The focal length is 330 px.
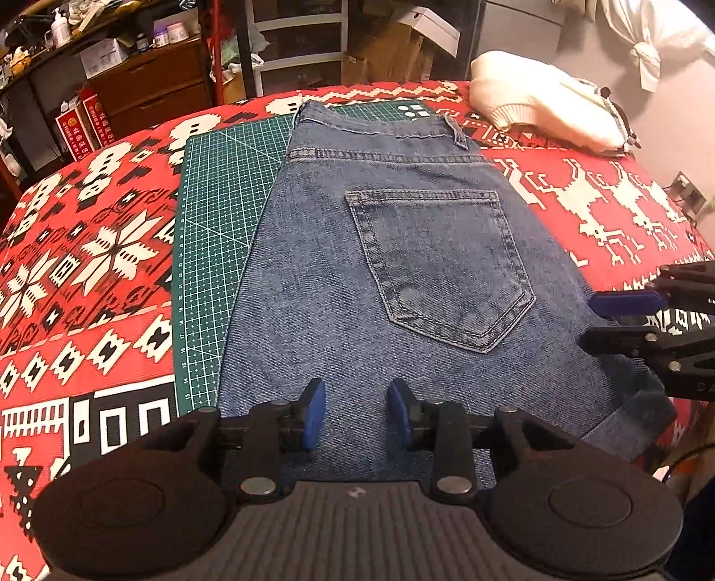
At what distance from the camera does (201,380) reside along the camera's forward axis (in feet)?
0.578

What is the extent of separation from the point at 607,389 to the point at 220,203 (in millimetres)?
325

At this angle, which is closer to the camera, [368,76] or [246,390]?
[246,390]

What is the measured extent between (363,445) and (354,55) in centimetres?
164.9

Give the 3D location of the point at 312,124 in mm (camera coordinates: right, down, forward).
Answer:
(-39, -162, 252)

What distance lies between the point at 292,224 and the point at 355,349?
0.316 ft

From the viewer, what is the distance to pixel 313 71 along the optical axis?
1292 millimetres

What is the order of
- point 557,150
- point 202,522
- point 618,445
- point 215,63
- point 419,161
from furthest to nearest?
point 215,63
point 557,150
point 419,161
point 618,445
point 202,522

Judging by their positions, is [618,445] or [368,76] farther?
[368,76]

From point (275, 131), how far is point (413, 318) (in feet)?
0.892

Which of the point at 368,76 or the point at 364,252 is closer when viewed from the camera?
the point at 364,252

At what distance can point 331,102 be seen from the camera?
373mm

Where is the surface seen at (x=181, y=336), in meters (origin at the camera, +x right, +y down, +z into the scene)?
(-0.112, 0.016, 0.190)

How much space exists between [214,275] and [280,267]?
0.180 feet

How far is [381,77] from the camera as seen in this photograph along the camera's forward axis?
1.191 m

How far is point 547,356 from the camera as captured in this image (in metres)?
0.179

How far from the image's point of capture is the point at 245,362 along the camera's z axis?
16.7cm

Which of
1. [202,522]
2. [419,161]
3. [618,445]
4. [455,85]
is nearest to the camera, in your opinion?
[202,522]

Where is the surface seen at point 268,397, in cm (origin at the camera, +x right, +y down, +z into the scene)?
(-4.5, 4.3, 15.9)

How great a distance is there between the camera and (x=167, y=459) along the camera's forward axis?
2.42 inches

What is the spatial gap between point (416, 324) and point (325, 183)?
12.4 centimetres

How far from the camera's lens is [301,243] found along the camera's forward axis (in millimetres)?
209

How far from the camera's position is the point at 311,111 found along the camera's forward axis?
0.265 m
